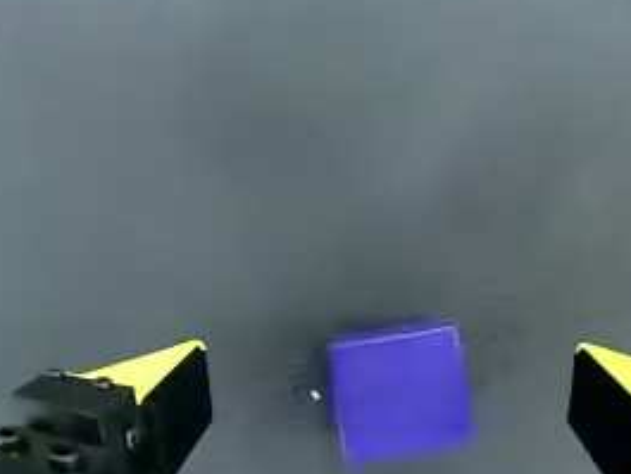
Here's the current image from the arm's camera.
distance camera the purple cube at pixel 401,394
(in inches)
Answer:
4.4 inches
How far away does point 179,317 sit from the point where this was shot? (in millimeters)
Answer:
145 millimeters
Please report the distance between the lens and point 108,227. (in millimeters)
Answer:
150 millimeters
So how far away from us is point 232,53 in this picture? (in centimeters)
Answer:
15.5 centimeters
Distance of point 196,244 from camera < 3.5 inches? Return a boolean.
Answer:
false
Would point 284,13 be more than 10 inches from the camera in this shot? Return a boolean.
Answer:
false
